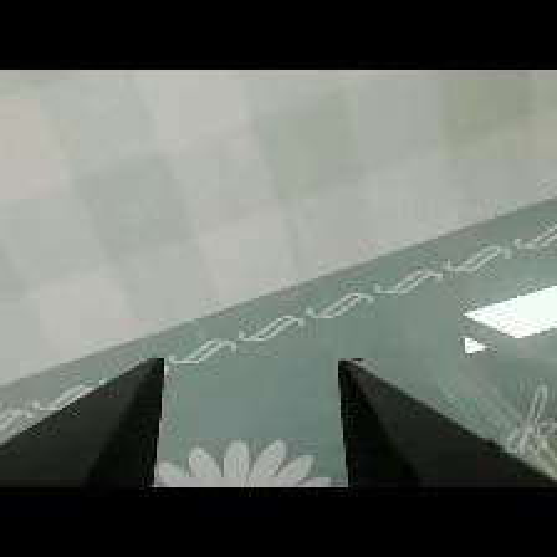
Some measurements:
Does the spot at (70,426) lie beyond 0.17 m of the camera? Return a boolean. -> false
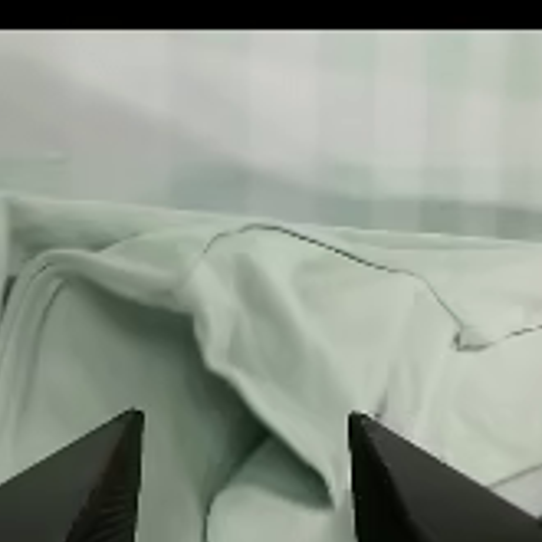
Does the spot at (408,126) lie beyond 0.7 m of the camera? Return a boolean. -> false
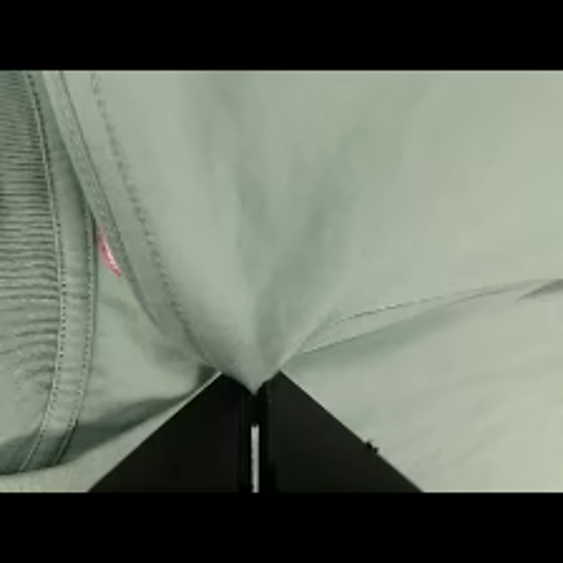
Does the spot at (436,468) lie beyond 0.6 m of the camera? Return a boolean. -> false
